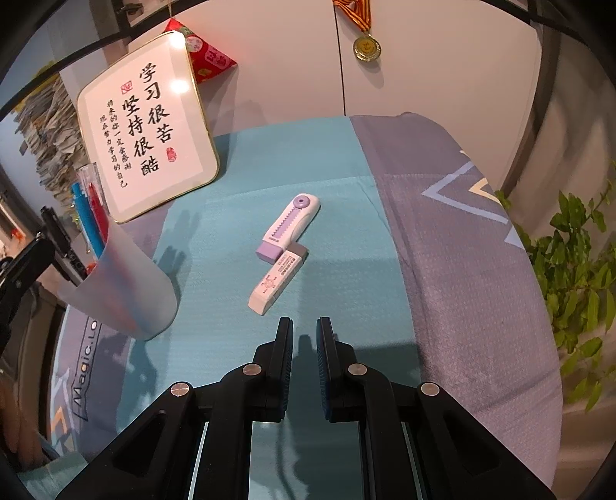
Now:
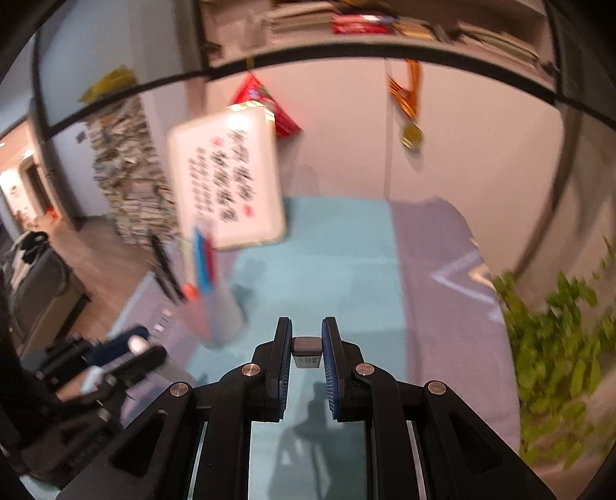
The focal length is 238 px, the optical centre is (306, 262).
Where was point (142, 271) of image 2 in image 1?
hidden
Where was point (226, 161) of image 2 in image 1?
[140, 105]
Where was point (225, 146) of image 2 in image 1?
[136, 89]
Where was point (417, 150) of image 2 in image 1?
[374, 63]
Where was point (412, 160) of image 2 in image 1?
[370, 75]
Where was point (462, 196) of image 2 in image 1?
[434, 112]
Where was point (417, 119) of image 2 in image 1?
[370, 29]
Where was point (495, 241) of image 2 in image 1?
[476, 161]
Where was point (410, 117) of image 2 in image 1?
[362, 28]
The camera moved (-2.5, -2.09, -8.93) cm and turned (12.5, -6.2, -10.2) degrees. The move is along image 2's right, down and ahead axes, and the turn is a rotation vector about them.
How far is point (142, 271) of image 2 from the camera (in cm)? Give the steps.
In image 1: hidden, so can't triangulate
Estimated depth ≈ 120.2 cm
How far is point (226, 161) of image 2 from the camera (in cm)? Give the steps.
In image 1: (140, 105)
Lens distortion: too large to triangulate
Estimated depth ≈ 35.5 cm
